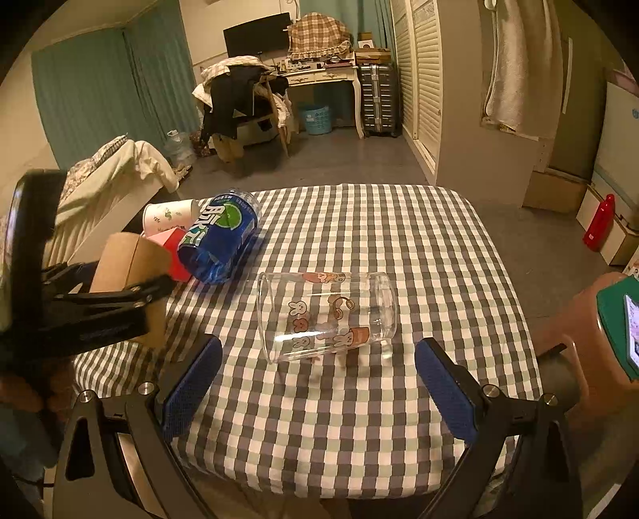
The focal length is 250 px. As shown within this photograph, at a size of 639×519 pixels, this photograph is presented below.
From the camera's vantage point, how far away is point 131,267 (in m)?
0.152

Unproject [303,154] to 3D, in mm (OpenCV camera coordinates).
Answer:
(-135, -952, 1907)

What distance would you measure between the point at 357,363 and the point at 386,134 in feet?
7.667

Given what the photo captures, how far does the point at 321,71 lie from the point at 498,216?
5.876 feet

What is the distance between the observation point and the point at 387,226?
1.002ft

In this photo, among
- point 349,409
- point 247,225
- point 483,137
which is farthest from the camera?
point 483,137

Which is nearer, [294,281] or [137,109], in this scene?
[294,281]

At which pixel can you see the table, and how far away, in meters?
(419,248), 0.272 meters

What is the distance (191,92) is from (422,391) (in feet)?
11.527

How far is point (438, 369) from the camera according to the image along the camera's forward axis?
8.3 centimetres

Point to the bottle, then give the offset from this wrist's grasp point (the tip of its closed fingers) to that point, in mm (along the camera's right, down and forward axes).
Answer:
(220, 244), offset (-105, -62, 113)

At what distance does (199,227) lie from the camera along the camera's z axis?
0.243m

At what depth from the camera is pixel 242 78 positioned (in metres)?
1.138

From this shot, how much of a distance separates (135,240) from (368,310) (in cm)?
19.2

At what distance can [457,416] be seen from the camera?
63mm

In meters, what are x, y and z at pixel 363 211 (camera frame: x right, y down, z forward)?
(0.061, -0.079, 0.333)

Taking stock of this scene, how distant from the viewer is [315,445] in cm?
14.6

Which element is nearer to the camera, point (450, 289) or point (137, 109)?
point (450, 289)

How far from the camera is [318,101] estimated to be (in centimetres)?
214.2

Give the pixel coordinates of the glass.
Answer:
(326, 315)
